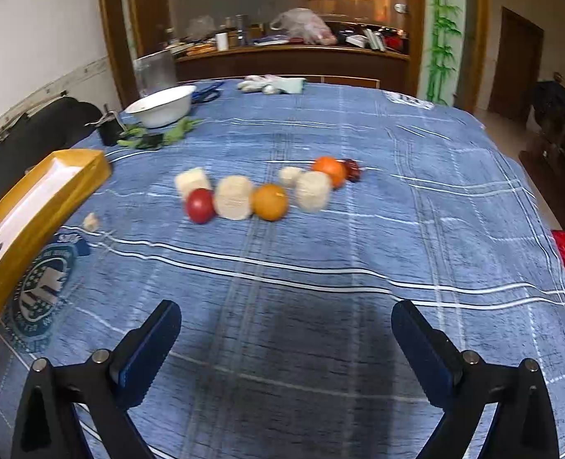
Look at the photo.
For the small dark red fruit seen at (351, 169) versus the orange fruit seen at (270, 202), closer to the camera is the orange fruit.
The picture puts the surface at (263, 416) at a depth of 0.115 m.
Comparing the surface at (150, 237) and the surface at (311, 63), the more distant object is the surface at (311, 63).
